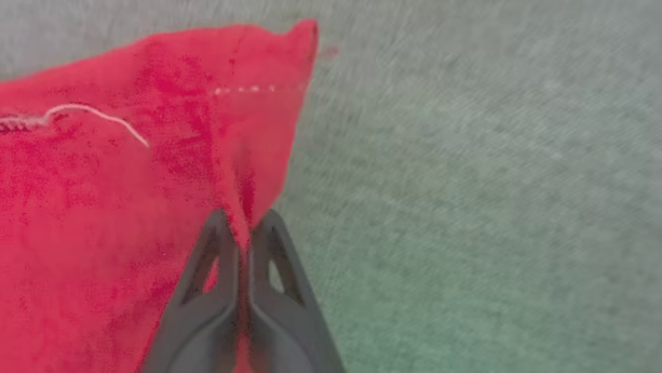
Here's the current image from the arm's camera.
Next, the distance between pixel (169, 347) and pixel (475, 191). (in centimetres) 8.8 centimetres
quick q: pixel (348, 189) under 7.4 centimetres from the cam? No
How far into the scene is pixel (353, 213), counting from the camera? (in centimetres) 13.1 centimetres
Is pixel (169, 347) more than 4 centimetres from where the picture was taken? Yes
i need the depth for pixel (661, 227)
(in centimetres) 14.2 centimetres
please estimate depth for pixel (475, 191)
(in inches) 5.3 inches
